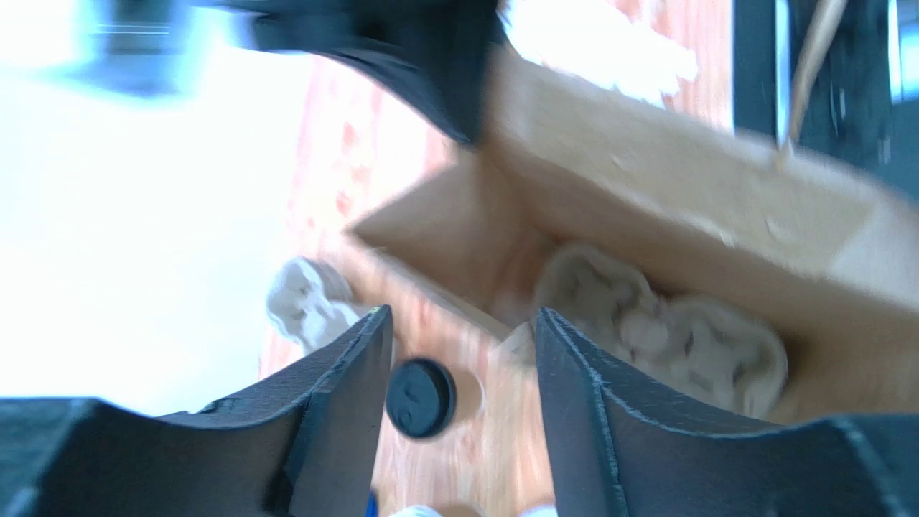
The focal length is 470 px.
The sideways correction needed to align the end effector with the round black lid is 5 cm left.
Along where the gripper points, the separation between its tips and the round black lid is 13 cm.
